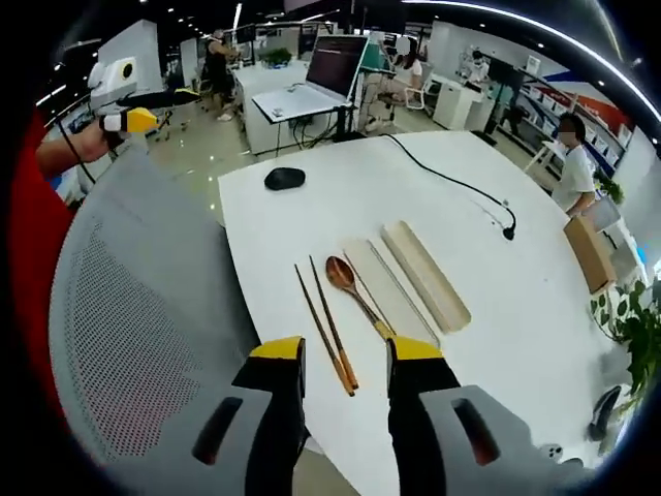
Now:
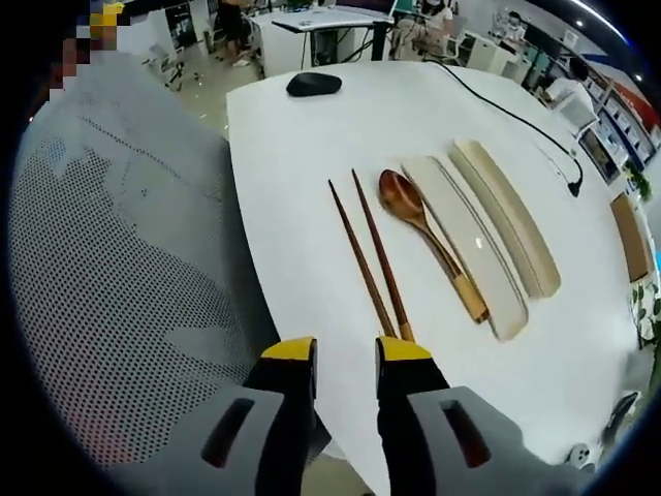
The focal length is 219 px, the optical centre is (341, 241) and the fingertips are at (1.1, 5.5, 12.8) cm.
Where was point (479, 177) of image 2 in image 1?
[400, 251]
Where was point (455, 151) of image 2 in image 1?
[385, 233]
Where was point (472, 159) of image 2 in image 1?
[396, 238]
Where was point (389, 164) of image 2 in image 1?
[335, 249]
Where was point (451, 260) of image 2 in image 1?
[372, 312]
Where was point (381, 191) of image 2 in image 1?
[327, 271]
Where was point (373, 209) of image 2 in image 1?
[322, 282]
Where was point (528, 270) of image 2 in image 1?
[437, 312]
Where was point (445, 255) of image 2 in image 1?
[368, 309]
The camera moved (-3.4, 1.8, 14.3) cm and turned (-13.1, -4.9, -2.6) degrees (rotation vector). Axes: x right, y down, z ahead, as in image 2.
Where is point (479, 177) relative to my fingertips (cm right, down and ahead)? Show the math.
Same point in image 1: (400, 251)
Lens distortion: too large to triangulate
Estimated depth ≈ 23.5 cm
Right of the camera ≈ 18.0 cm
Down from the camera ≈ -8.4 cm
From the fingertips = (right, down, depth) - fingertips = (18.0, -8.4, 23.5) - (1.1, 5.5, 12.8) = (16.9, -13.9, 10.7) cm
Between the fingers? no
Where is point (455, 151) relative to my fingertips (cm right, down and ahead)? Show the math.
Same point in image 1: (385, 233)
Lens distortion: too large to triangulate
Estimated depth ≈ 25.4 cm
Right of the camera ≈ 15.8 cm
Down from the camera ≈ -12.5 cm
From the fingertips = (right, down, depth) - fingertips = (15.8, -12.5, 25.4) - (1.1, 5.5, 12.8) = (14.7, -18.0, 12.6) cm
Between the fingers? no
